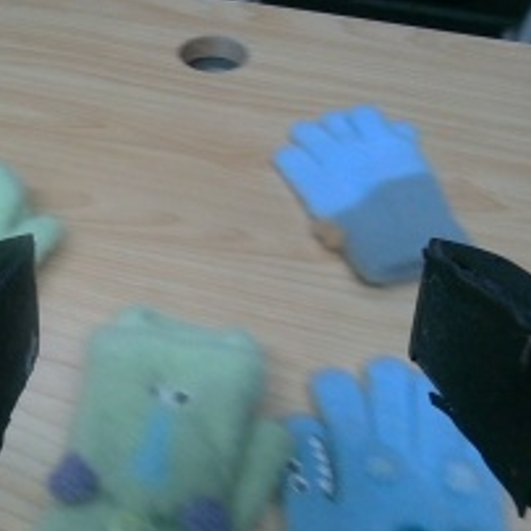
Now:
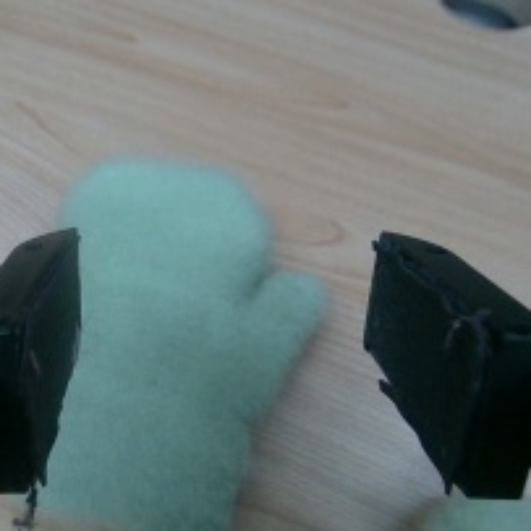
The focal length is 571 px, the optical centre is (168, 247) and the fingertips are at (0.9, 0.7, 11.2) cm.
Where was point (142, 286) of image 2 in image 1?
out of view
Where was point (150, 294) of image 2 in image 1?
out of view
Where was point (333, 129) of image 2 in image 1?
[93, 141]
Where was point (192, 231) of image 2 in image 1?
out of view
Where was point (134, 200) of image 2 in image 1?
out of view
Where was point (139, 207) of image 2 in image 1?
out of view
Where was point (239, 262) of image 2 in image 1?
out of view
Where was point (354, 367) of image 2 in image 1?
[83, 271]
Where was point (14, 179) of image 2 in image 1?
out of view
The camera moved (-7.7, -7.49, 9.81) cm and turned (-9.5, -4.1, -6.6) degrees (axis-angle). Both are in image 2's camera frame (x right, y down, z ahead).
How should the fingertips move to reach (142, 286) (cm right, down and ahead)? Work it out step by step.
Match in image 1: out of view, so can't triangulate
Estimated depth: about 17.0 cm
Right of the camera = (x - centre x) * depth / focal length = (142 - 168) * 17.0 / 571 = -0.8 cm
Down from the camera = (y - centre y) * depth / focal length = (286 - 247) * 17.0 / 571 = 1.2 cm
Offset = (right, down, depth) - fingertips = (-0.8, 1.2, 17.0) - (0.9, 0.7, 11.2) = (-1.7, 0.5, 5.8) cm
Is that point where the fingertips would close? no
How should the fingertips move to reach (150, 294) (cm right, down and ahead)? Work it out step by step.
Match in image 1: out of view, so can't triangulate
Estimated depth: about 16.8 cm
Right of the camera = (x - centre x) * depth / focal length = (150 - 168) * 16.8 / 571 = -0.5 cm
Down from the camera = (y - centre y) * depth / focal length = (294 - 247) * 16.8 / 571 = 1.4 cm
Offset = (right, down, depth) - fingertips = (-0.5, 1.4, 16.8) - (0.9, 0.7, 11.2) = (-1.4, 0.7, 5.6) cm
Is that point where the fingertips would close? no
